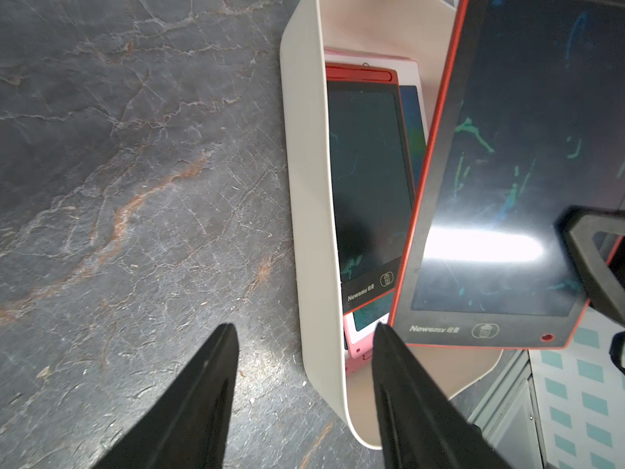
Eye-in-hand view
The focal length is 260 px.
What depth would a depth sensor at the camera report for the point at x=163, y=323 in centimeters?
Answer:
about 18.6 cm
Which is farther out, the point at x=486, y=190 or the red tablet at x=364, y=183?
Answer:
the red tablet at x=364, y=183
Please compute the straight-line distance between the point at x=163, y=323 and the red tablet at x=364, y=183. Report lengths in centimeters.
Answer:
about 22.1 cm
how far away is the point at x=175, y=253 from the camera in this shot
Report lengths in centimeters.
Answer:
about 19.4 cm
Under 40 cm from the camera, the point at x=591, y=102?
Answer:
yep
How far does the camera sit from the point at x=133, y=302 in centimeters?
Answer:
about 17.7 cm
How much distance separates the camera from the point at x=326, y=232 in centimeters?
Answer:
about 18.3 cm
